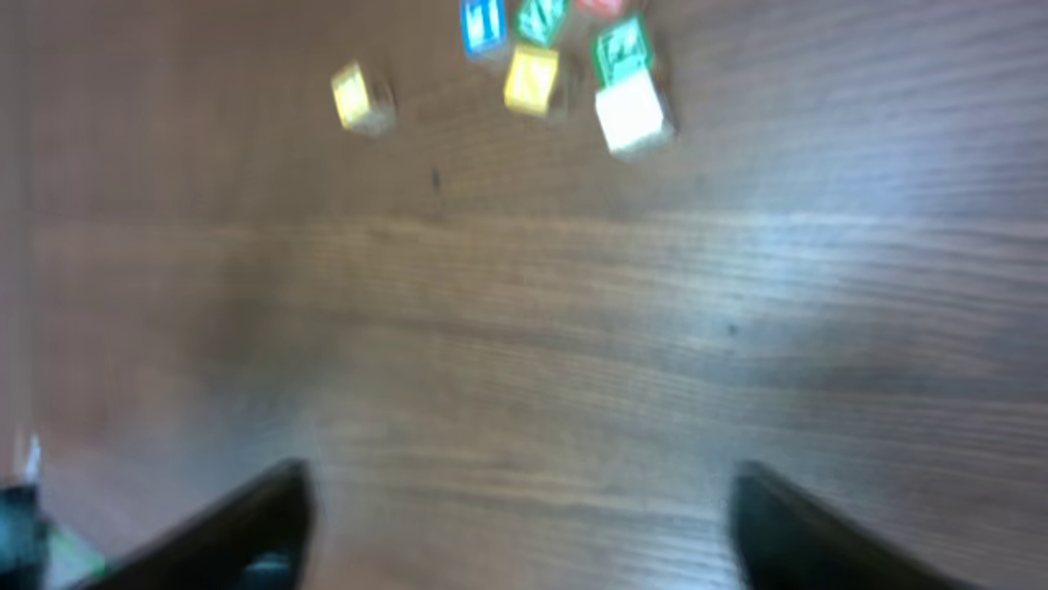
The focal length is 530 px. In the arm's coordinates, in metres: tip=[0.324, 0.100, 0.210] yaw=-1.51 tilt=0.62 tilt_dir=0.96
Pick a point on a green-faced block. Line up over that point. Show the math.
Green-faced block: pixel (624, 56)
Spot straight below the gripper: (720, 339)
Offset right in the image ~ -0.046 m
Offset up in the image ~ 0.148 m
Image right, in the arm's axes = (cos(yaw), sin(yaw)) = (cos(-1.51), sin(-1.51)) = (0.061, -0.998)
Image up, in the arm's axes = (-sin(yaw), cos(yaw)) = (0.998, 0.061)
Move = offset right * image right + offset up * image up = -0.046 * (0.061, -0.998) + 0.148 * (0.998, 0.061) = (0.145, 0.055) m
Target = tip + move = (0.324, 0.100) + (0.145, 0.055) = (0.469, 0.155) m
Length of the move = sqrt(0.145**2 + 0.055**2) = 0.155 m
Already lined up (within 0.02 m)? 0.155 >= 0.02, so no
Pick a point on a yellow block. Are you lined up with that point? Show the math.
Yellow block: pixel (536, 63)
Spot straight below the gripper: (720, 339)
Offset right in the image ~ -0.098 m
Offset up in the image ~ 0.154 m
Image right, in the arm's axes = (cos(yaw), sin(yaw)) = (cos(-1.51), sin(-1.51)) = (0.061, -0.998)
Image up, in the arm's axes = (-sin(yaw), cos(yaw)) = (0.998, 0.061)
Move = offset right * image right + offset up * image up = -0.098 * (0.061, -0.998) + 0.154 * (0.998, 0.061) = (0.148, 0.107) m
Target = tip + move = (0.324, 0.100) + (0.148, 0.107) = (0.472, 0.207) m
Length of the move = sqrt(0.148**2 + 0.107**2) = 0.183 m
Lined up (within 0.02 m)? 0.183 >= 0.02, so no
